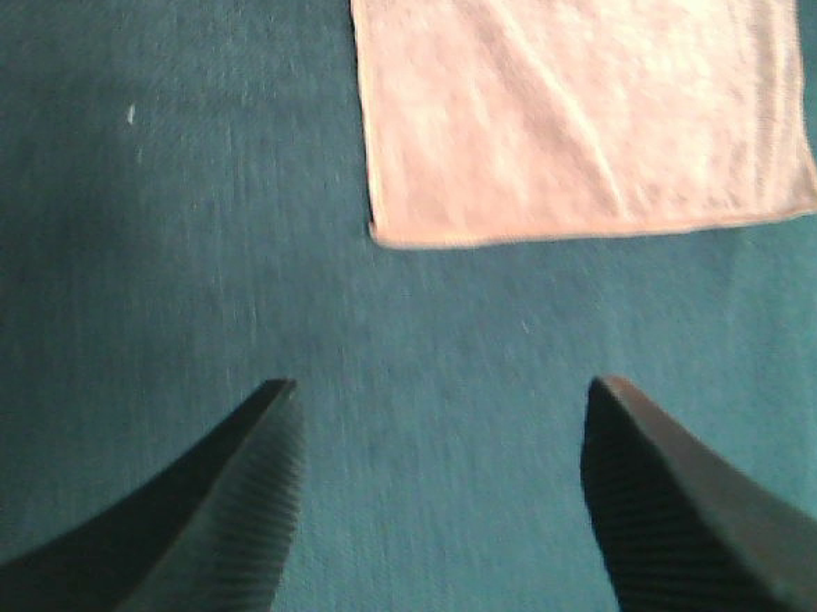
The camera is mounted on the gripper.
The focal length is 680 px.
In the camera on the hand, the towel located at <578, 84> is how much up or down from the gripper center line?
Options: 30 millimetres down | 30 millimetres up
30 millimetres up
How far left or right should I steer the arm to line up with the towel located at <578, 84>?
Options: 67 millimetres left | 67 millimetres right
67 millimetres right
How far ahead of your fingertips is the towel located at <578, 84>, counting only the way the gripper faces?
Options: 356 millimetres | 227 millimetres | 93 millimetres | 145 millimetres
227 millimetres
